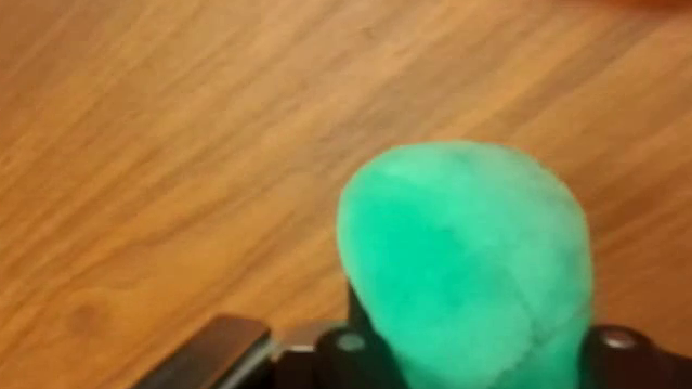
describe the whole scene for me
a rounded, soft-looking green object is at the gripper, with dark gripper parts showing along the bottom edge. behind it is a brown wood-grain surface that's mostly bare, with a blurry bit of red at the top right corner.
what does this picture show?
a soft-looking green object held by a dark gripper above a wood-grain surface.
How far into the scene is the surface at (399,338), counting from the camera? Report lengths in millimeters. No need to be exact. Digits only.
129
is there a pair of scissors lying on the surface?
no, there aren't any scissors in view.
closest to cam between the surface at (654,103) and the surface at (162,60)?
surface at (654,103)
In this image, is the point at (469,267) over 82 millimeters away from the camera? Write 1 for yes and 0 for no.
1
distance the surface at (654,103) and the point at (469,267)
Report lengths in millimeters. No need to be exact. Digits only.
100
